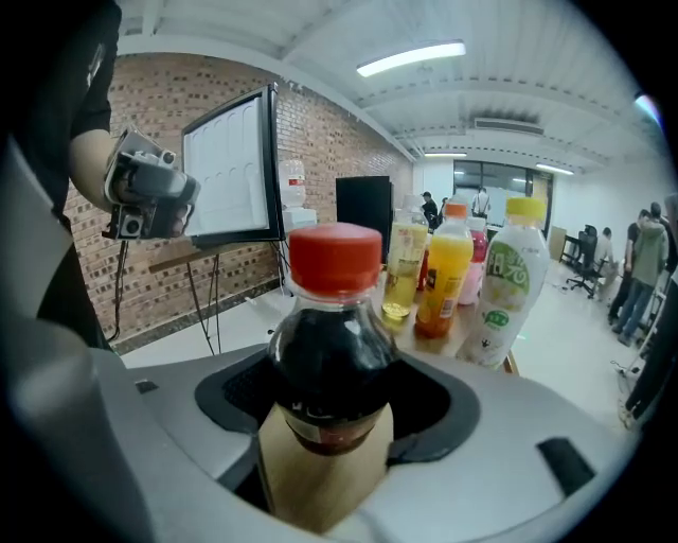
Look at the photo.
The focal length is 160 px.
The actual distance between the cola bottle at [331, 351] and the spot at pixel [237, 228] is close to 508 millimeters.
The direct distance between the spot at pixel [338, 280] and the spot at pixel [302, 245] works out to 20 millimeters.
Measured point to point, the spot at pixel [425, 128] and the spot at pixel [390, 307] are 4808 millimeters apart.
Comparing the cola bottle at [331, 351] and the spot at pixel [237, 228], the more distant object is the spot at pixel [237, 228].
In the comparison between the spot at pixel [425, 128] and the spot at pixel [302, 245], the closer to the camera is the spot at pixel [302, 245].
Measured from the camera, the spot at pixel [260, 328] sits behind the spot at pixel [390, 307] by 967 millimeters.
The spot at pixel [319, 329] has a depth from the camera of 71 millimeters.
